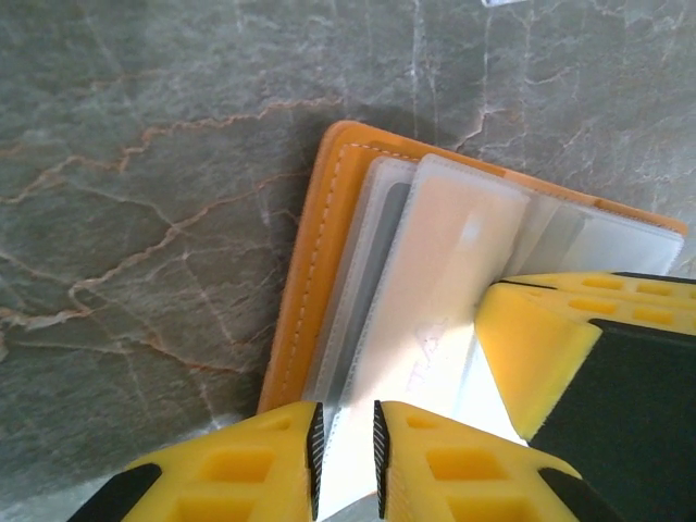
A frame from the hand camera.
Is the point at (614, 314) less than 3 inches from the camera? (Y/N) N
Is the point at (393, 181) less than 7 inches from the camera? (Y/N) Y
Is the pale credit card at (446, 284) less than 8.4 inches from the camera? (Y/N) Y
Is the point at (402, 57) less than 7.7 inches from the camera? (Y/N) Y
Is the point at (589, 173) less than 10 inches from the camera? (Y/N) Y
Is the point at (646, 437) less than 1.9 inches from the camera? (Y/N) N
